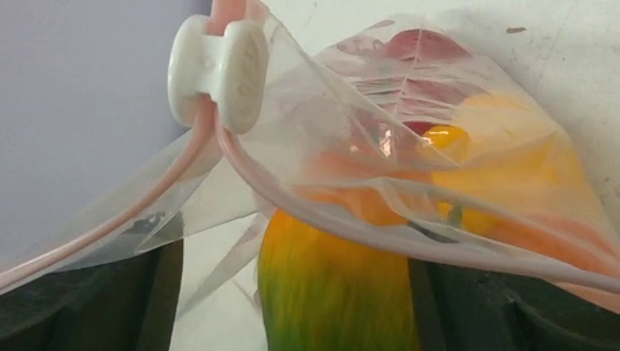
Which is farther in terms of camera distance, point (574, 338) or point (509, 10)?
point (509, 10)

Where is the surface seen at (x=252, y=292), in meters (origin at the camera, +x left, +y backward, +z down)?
(0.051, -0.498, 0.104)

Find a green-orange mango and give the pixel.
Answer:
(338, 337)

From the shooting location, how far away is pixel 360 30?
432mm

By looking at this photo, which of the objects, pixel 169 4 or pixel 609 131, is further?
pixel 169 4

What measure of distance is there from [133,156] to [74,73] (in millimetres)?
108

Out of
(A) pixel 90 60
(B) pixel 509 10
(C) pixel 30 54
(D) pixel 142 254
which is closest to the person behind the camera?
(D) pixel 142 254

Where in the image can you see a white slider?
(219, 74)

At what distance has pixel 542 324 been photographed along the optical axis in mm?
76

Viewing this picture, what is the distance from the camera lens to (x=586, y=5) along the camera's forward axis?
0.969 ft

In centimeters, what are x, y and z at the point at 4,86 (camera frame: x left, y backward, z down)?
(29.4, -52.8, -8.6)

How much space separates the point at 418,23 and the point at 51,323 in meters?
0.340

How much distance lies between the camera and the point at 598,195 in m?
0.279

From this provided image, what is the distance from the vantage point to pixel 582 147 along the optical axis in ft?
0.945

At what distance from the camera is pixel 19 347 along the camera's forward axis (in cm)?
6.7

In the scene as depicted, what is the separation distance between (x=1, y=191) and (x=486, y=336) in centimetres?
55.2

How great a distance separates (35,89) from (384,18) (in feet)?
1.172

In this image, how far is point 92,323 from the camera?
0.087 metres

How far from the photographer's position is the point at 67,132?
0.568 m
